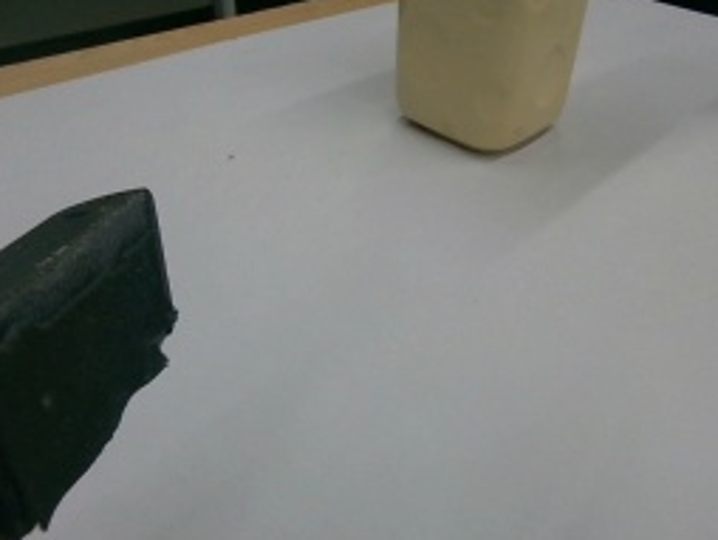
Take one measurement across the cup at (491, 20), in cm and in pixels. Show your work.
Physical span ≈ 9.6 cm
Edges: (401, 16), (581, 25)
Apparent span = √((581 - 401)² + (25 - 16)²) = 180 px
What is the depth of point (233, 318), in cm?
22.8
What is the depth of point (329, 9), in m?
0.570
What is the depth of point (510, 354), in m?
0.224
